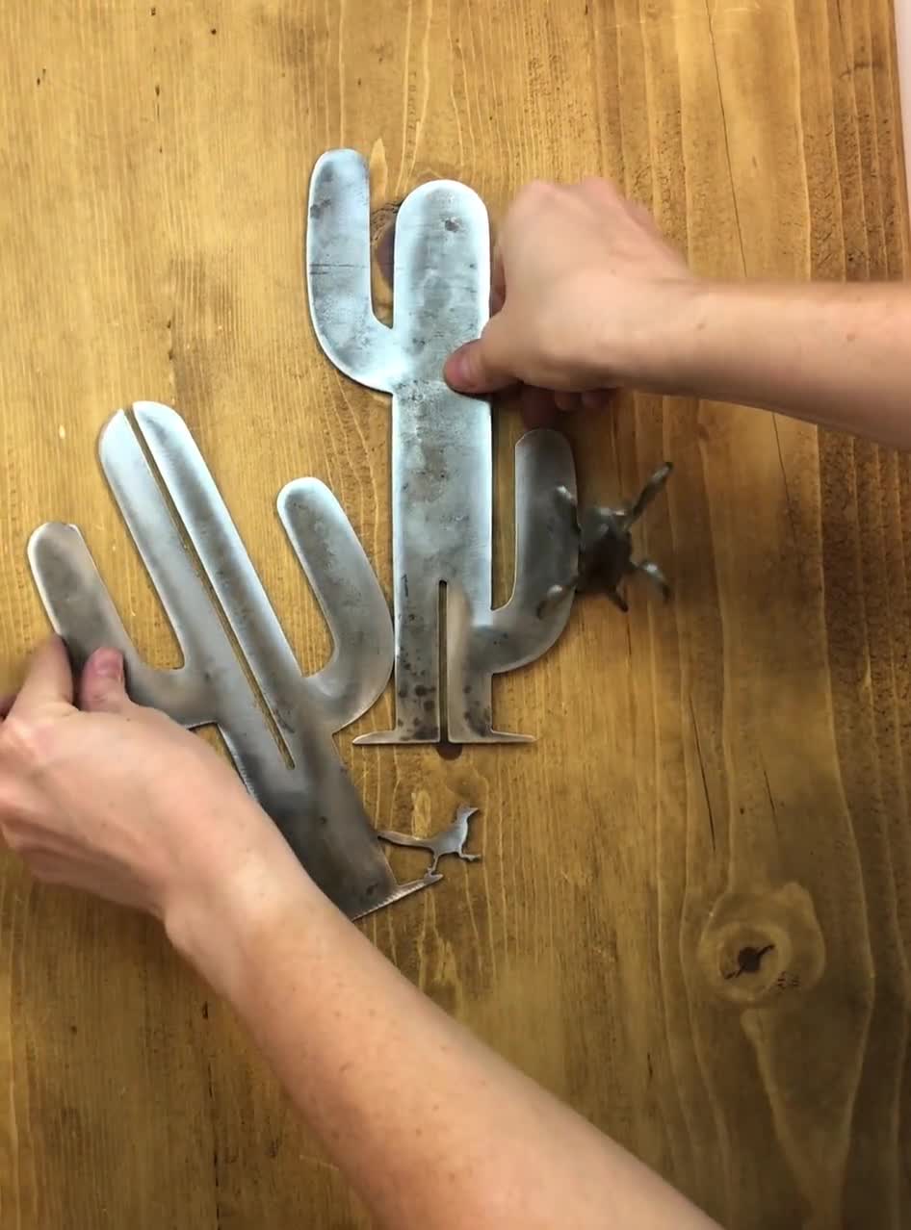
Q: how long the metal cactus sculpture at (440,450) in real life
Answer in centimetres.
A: 30.0
